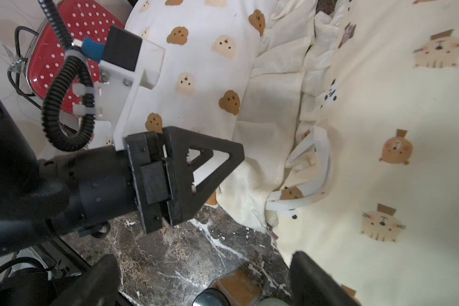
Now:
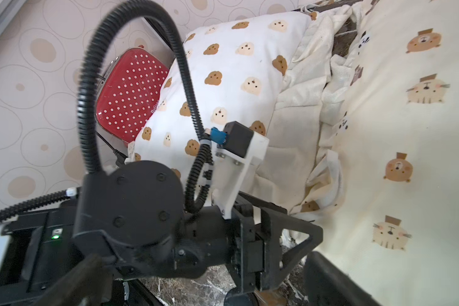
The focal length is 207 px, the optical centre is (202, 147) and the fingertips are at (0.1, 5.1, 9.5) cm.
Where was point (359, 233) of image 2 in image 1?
[347, 223]
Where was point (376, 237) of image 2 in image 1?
[366, 228]
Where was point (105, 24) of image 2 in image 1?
out of view
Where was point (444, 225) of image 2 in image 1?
[443, 215]
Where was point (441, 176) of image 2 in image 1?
[446, 158]
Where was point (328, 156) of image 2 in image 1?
[315, 134]
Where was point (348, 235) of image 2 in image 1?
[334, 226]
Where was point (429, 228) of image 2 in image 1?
[424, 219]
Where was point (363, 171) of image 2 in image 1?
[355, 152]
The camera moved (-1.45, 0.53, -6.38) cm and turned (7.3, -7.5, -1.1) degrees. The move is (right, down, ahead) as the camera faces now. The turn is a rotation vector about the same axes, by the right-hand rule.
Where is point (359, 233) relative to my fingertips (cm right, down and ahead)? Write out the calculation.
Same point in image 1: (347, 223)
Lens distortion: small
Without the rotation = (347, 223) rotated by (-7.3, 7.5, 1.1) degrees = (401, 269)
Disparity in x = 401 - 359 = 42 px
Pixels from centre = 401 - 202 = 199 px
Depth = (focal length × move right - pixels from centre × move ahead) / disparity = (207 × (-1.45) - 199 × (-6.38)) / 42 = (-300.15 - (-1269.62)) / 42 = 969.47 / 42 = 23.1 cm
Right of the camera ≈ 17.6 cm
Down from the camera ≈ 9.0 cm
Offset = (right, down, depth) - fingertips = (17.6, 9.0, 23.1) - (0.1, 5.1, 9.5) = (17.5, 3.9, 13.6) cm
If I closed now, would that point be between the fingertips? no
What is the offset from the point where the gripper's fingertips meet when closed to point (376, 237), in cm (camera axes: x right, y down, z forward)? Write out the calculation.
Same point in image 1: (366, 228)
Lens distortion: small
Without the rotation = (366, 228) rotated by (-7.3, 7.5, 1.1) degrees = (427, 278)
Disparity in x = 427 - 376 = 51 px
Pixels from centre = 427 - 202 = 225 px
Depth = (focal length × move right - pixels from centre × move ahead) / disparity = (207 × (-1.45) - 225 × (-6.38)) / 51 = (-300.15 - (-1435.5)) / 51 = 1135.35 / 51 = 22.3 cm
Right of the camera ≈ 18.8 cm
Down from the camera ≈ 9.2 cm
Offset = (right, down, depth) - fingertips = (18.8, 9.2, 22.3) - (0.1, 5.1, 9.5) = (18.7, 4.1, 12.8) cm
If I closed now, would that point be between the fingertips? no
